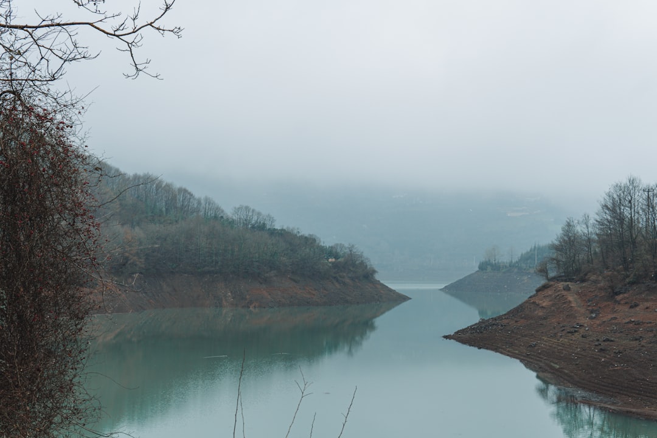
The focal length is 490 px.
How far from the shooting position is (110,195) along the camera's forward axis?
152ft

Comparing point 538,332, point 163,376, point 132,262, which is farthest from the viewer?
point 132,262

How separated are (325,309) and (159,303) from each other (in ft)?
79.9

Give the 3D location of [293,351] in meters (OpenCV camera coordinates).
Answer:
(-2.62, 9.96, 36.56)

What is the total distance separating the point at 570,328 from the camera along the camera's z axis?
33.8 m

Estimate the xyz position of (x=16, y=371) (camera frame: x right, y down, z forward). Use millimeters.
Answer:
(-2266, 1110, 3541)

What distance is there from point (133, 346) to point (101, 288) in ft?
117

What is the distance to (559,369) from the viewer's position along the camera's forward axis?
27.5 metres

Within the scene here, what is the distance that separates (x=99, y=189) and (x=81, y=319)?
5.92 ft

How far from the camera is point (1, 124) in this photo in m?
3.64

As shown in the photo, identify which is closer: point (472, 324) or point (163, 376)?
point (163, 376)

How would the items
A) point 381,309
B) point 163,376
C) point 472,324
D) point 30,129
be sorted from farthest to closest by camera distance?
point 381,309 > point 472,324 > point 163,376 > point 30,129

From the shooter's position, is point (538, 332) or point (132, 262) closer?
point (538, 332)

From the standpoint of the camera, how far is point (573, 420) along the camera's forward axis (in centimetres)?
1897

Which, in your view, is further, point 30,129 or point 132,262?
point 132,262

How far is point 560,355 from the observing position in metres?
29.8

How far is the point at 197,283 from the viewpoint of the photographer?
7556cm

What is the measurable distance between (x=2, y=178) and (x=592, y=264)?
174ft

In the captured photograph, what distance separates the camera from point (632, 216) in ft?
144

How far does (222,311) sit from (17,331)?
214 feet

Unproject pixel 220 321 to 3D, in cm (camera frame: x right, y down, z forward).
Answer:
(-1222, 1160, 5525)

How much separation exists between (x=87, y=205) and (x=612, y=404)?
22833 mm

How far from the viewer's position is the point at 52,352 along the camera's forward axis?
3.93 metres
